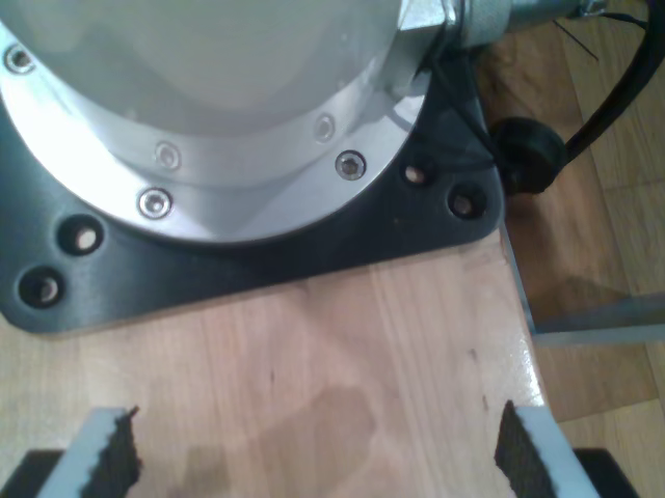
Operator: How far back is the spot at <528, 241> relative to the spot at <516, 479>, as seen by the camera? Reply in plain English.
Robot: 97.6 cm farther.
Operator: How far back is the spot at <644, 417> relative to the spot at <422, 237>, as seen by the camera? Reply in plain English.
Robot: 87.3 cm farther.
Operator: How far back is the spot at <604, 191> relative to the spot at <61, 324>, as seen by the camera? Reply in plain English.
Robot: 94.2 cm farther.
